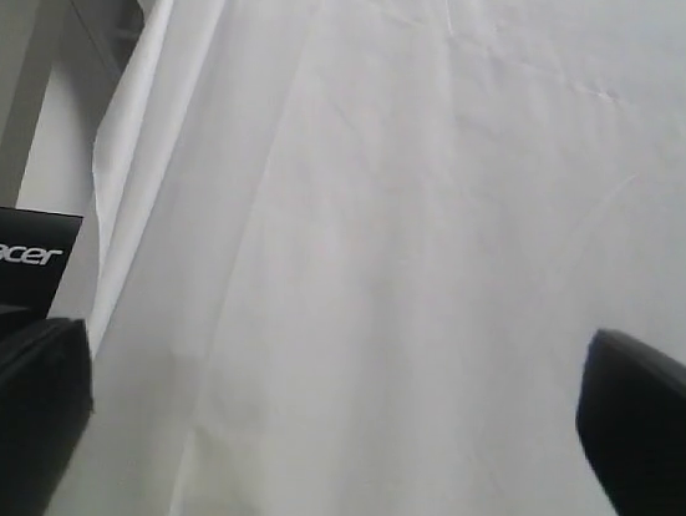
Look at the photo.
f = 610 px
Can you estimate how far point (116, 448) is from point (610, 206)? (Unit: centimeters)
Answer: It comes to 65.5 centimeters.
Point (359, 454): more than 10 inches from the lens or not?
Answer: yes
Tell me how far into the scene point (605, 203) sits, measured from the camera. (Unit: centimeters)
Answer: It's 80.1 centimeters away.
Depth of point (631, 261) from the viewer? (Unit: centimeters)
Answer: Approximately 79.0 centimeters.
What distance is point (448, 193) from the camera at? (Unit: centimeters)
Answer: It's about 78.0 centimeters away.
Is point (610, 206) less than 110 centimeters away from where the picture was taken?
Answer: yes
